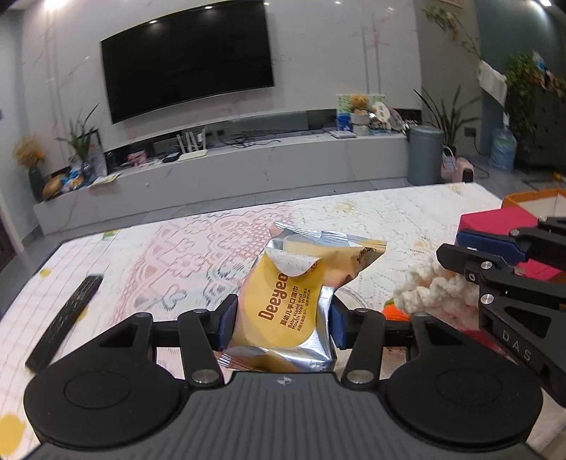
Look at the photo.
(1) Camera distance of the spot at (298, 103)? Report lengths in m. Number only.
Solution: 1.63
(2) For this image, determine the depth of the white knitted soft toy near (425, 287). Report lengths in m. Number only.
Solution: 0.20
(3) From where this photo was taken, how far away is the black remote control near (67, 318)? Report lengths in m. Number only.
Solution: 0.30
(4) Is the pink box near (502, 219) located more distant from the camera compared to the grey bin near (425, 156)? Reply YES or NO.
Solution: NO.
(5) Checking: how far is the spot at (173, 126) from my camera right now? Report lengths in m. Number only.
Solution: 1.62
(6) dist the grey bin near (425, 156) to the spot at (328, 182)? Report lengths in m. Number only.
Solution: 0.67
